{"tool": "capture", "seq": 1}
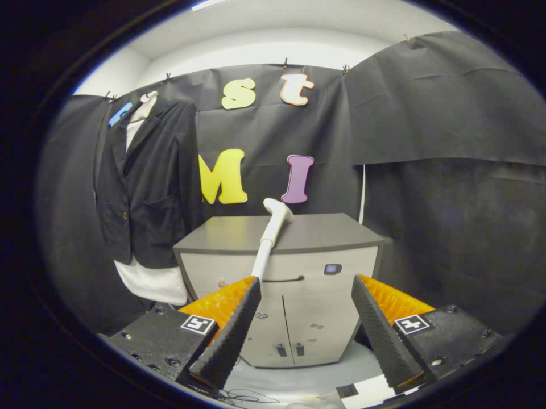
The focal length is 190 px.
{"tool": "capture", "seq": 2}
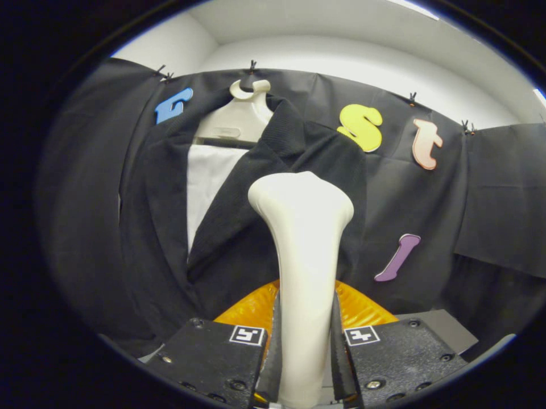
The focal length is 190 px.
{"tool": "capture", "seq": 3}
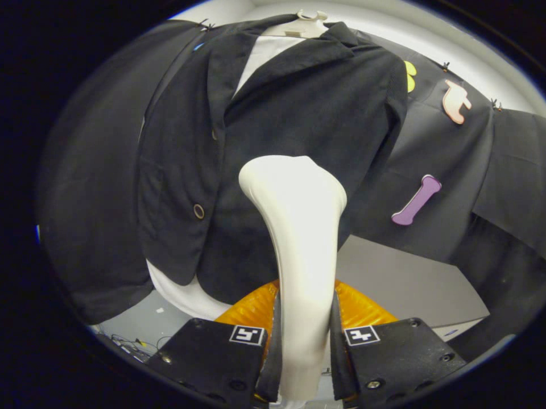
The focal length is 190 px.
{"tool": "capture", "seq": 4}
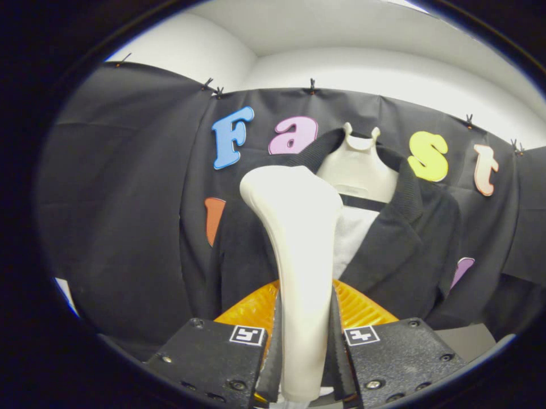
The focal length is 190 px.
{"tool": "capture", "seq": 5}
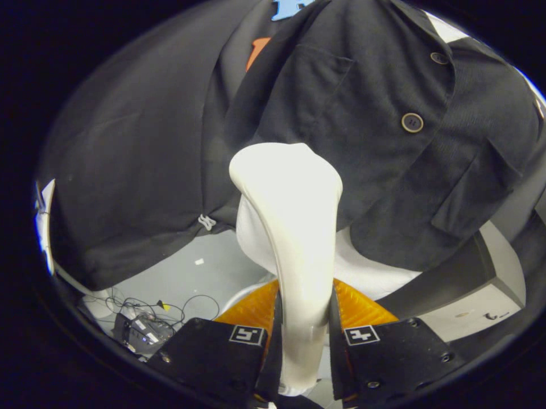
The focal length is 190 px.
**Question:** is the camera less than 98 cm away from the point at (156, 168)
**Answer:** Yes

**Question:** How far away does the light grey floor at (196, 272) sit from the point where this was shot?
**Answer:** ~97.0 cm

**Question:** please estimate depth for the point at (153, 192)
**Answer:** ~83.2 cm

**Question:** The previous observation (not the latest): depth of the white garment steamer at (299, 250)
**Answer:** ~11.3 cm

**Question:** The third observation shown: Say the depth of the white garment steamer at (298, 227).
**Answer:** ~11.8 cm

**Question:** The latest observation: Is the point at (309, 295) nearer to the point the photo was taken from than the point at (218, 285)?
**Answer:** Yes

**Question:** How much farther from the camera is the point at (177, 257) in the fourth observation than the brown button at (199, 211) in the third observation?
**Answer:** 64.9 cm

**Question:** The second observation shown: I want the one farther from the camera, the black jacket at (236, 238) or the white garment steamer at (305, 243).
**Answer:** The black jacket

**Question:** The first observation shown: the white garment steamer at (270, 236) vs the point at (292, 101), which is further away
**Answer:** The point at (292, 101)

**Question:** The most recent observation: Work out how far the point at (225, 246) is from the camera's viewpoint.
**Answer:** ~117.6 cm

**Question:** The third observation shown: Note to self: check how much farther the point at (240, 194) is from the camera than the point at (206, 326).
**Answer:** ~16.6 cm

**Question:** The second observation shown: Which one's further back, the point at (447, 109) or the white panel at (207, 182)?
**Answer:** The point at (447, 109)

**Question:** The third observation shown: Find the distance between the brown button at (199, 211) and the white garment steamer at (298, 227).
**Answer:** ~17.3 cm

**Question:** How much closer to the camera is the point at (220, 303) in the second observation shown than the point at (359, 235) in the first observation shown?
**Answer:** 22.8 cm

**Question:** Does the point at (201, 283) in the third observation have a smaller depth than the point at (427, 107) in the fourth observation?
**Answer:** Yes

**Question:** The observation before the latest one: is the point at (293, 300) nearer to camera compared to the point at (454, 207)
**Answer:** Yes

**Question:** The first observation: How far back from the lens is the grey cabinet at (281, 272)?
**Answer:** ~41.3 cm

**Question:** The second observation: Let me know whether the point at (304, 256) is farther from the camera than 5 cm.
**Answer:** Yes

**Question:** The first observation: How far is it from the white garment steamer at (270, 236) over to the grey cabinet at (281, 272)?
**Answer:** ~11.3 cm

